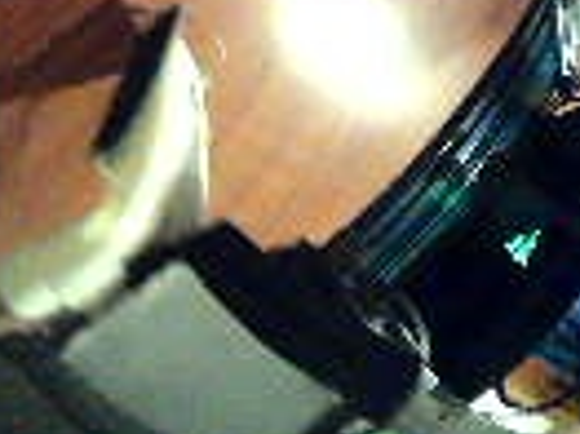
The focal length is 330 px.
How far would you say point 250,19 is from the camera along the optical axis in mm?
72

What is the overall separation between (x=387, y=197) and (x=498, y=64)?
0.146m

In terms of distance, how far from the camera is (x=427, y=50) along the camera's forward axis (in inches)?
4.33

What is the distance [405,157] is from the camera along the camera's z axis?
0.147 m

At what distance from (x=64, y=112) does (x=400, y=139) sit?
0.380 feet

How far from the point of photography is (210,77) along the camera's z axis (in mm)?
80

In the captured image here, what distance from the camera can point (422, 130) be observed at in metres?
0.142

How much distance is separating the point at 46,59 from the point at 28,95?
1.1 centimetres

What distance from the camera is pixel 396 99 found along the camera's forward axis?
119 millimetres

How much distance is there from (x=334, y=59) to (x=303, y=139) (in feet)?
0.090

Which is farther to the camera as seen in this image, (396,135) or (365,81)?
(396,135)

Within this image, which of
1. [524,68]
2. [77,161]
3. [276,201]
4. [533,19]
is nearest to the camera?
[77,161]

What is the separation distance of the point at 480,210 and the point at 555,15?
0.757 ft

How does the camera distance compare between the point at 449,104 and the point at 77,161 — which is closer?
the point at 77,161

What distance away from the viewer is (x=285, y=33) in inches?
3.11

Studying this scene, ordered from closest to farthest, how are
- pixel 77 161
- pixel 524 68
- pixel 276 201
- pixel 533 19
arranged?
pixel 77 161 → pixel 276 201 → pixel 533 19 → pixel 524 68

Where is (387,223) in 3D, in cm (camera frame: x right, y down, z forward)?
(7.6, 1.0, 30.2)

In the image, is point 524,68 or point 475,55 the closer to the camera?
point 475,55

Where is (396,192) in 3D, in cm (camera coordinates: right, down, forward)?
(8.2, -1.4, 28.9)

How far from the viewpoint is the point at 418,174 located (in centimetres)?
28.3

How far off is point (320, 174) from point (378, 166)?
28 millimetres

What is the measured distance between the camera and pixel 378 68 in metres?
0.104

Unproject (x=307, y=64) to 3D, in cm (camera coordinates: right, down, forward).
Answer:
(0.5, -4.1, 8.9)
